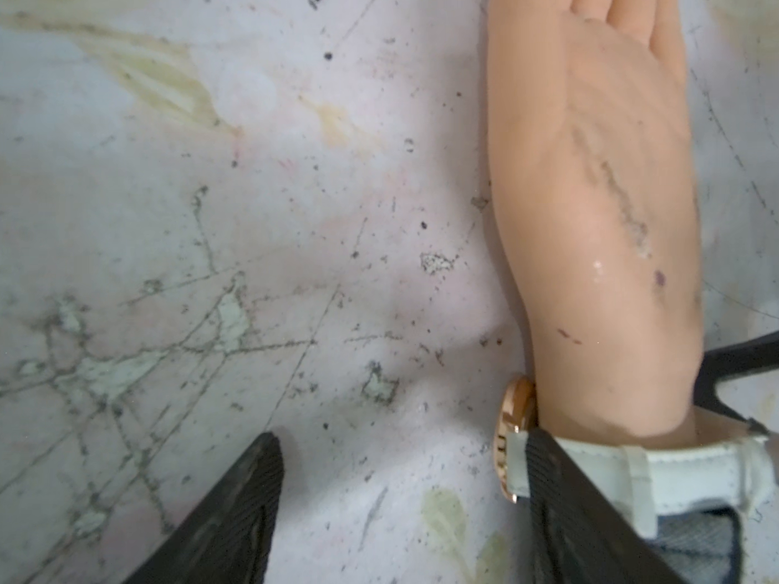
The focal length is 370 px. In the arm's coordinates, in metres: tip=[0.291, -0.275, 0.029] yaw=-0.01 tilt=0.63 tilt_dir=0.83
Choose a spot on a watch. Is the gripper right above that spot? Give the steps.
Watch: at (621, 466)
Where the gripper would land: (381, 427)
Gap right in the picture ≈ 0.055 m
Gap up in the picture ≈ -0.005 m
Picture right, in the arm's axes = (cos(yaw), sin(yaw)) = (cos(-0.01), sin(-0.01)) = (1.000, -0.010)
Picture up, in the arm's axes = (-sin(yaw), cos(yaw)) = (0.010, 1.000)
Move = gap right * picture right + gap up * picture up = 0.055 * (1.000, -0.010) + (-0.005) * (0.010, 1.000) = (0.055, -0.006) m
Goal = tip + move = (0.291, -0.275) + (0.055, -0.006) = (0.346, -0.281) m
Length of the move = sqrt(0.055^2 + (-0.006)^2) = 0.055 m
Lined up (within 0.02 m)? 0.055 >= 0.02, so no
